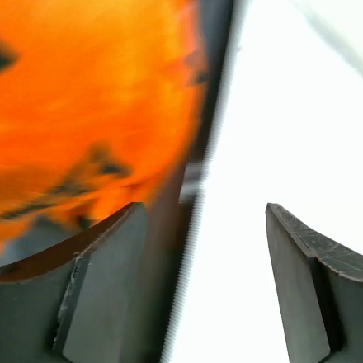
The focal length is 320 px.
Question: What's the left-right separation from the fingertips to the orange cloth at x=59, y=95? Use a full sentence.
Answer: Centering the tool tip on the orange cloth at x=59, y=95 calls for a sideways translation of 5.3 cm left.

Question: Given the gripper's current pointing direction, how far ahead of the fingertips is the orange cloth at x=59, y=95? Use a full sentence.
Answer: The forward offset of the orange cloth at x=59, y=95 from the gripper's fingertips along the gripper's axis is 1.6 cm.

